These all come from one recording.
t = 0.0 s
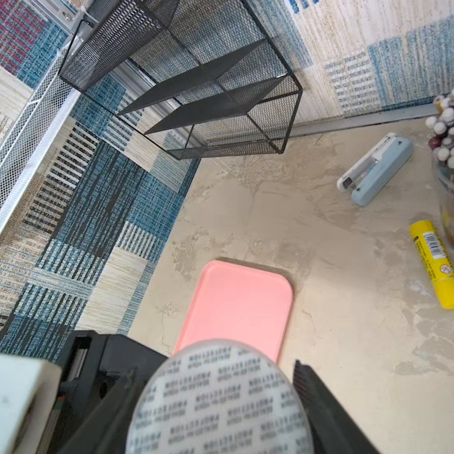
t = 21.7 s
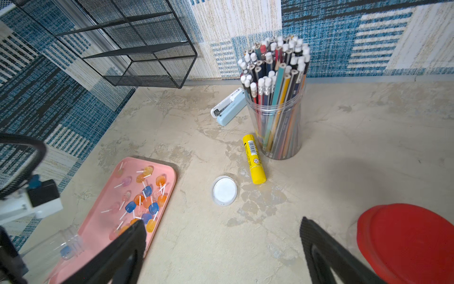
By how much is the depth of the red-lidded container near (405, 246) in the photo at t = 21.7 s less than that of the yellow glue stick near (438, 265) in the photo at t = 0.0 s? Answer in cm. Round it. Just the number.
16
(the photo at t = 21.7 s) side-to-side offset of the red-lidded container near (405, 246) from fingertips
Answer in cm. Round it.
right: 16
